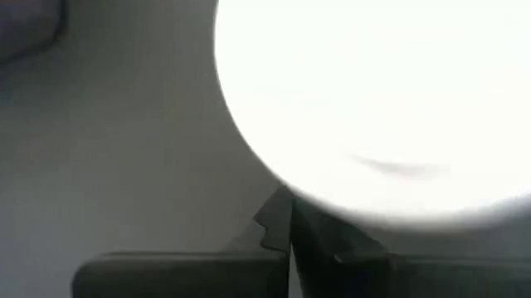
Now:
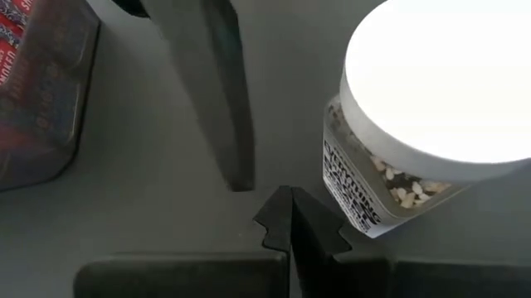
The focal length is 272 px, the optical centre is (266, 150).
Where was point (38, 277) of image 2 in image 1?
[67, 134]
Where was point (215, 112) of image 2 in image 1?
moved
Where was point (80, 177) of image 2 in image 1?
[74, 32]
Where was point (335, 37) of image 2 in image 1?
out of view
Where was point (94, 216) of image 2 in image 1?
[103, 71]
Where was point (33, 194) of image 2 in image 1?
[30, 57]
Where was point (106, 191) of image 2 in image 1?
[108, 43]
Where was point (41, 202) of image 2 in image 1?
[42, 64]
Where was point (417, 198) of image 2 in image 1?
moved
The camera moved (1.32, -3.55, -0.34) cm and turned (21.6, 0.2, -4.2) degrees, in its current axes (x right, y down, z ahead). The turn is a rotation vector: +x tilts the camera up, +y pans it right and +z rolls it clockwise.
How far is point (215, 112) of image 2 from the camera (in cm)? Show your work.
In image 1: it moved, so can't triangulate
Depth by eye ≈ 6.6 cm
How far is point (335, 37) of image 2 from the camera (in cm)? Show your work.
In image 1: out of view, so can't triangulate
Depth by eye ≈ 19.8 cm
